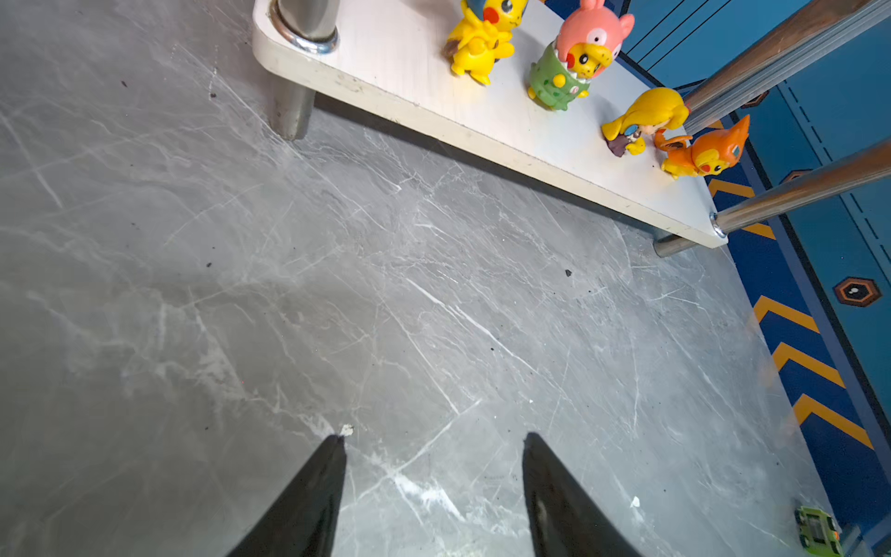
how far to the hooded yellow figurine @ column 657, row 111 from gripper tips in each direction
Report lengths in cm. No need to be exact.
18 centimeters to the right, 8 centimeters up, 21 centimeters forward
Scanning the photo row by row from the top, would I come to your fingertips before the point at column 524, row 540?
yes
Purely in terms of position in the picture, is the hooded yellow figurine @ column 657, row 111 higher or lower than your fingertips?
higher
